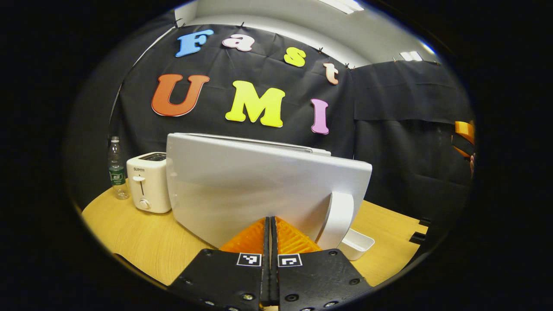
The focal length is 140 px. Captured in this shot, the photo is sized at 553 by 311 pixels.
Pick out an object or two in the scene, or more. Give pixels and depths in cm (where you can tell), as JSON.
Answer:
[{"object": "curved handle", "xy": [338, 220], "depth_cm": 10.3}, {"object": "water bottle", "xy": [114, 169]}, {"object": "white toaster", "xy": [147, 181]}, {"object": "tray", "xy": [355, 244]}]

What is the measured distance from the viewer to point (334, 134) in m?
0.96

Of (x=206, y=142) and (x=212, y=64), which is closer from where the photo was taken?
(x=206, y=142)

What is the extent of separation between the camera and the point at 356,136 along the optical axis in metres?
1.01

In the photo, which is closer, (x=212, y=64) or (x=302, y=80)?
(x=212, y=64)

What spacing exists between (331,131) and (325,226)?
0.97 m

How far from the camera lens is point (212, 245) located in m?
0.20

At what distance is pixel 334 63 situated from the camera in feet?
3.07

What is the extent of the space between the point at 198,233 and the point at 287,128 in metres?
0.75

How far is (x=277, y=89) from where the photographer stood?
0.77 m

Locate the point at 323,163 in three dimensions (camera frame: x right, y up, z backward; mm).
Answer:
(46, -7, -123)

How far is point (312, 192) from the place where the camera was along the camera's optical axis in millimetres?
129

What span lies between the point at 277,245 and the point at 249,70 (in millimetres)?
920

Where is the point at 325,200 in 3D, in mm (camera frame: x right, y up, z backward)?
(52, -49, -126)

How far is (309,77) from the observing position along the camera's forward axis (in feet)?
2.79

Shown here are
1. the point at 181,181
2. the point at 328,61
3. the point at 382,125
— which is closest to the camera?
the point at 181,181

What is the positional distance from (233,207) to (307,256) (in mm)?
114

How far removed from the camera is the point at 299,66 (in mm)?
811
